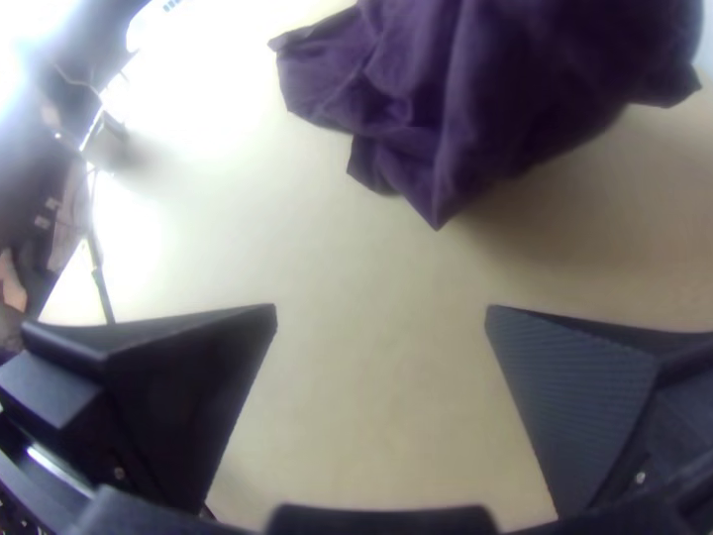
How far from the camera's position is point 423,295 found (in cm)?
25.0

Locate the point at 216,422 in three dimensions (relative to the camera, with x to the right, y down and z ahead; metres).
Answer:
(-0.037, 0.042, 0.078)

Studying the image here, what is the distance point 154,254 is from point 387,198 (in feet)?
0.862

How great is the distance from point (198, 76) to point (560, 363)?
1.700ft

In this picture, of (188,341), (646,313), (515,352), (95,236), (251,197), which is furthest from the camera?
(95,236)

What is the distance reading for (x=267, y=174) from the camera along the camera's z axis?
12.32 inches

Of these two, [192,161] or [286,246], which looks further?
[192,161]

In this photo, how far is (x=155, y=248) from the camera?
13.19 inches

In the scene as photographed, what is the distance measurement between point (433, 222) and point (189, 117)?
1.124 ft

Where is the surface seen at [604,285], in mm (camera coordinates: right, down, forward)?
(189, 20, 211)

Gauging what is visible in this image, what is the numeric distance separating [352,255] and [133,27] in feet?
3.002

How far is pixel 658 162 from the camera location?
210 mm

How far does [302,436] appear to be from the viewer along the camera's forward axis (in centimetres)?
25.0

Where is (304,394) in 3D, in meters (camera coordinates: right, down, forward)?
(-0.042, 0.102, 0.257)

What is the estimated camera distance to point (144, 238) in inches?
13.57

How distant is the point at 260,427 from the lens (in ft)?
0.855

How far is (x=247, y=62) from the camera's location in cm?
36.9

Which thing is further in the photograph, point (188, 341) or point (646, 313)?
point (646, 313)

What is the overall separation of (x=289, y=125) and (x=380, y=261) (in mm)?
173

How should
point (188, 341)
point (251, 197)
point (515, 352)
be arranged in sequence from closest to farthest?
point (188, 341), point (515, 352), point (251, 197)

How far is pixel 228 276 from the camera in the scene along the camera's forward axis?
0.300m

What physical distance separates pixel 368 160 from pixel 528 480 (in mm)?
292

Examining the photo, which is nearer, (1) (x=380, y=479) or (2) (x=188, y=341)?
(2) (x=188, y=341)
